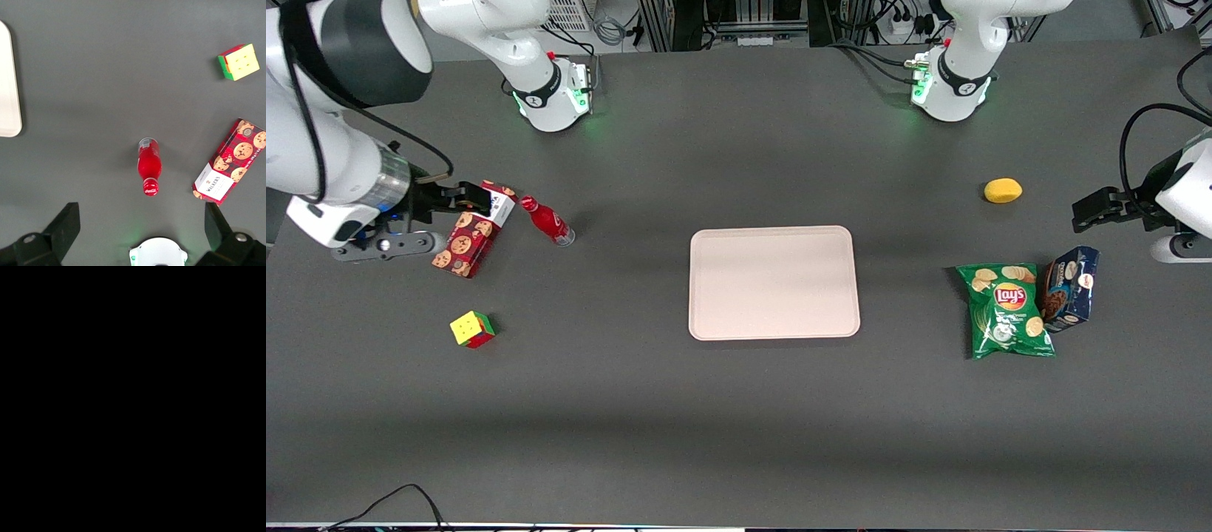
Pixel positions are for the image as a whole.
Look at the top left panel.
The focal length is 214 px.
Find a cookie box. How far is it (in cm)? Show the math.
Pixel: (232, 161)
Endpoints: (206, 200), (256, 126)
Size in the image = √((256 − 206)² + (200 − 126)²) = 89 px
Real size ≈ 23.4 cm
Depth = focal length × real size / size in the image = 214 × 23.4 / 89 = 56.3 cm
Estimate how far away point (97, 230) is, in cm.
66.1
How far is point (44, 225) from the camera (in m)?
0.65
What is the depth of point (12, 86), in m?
0.49
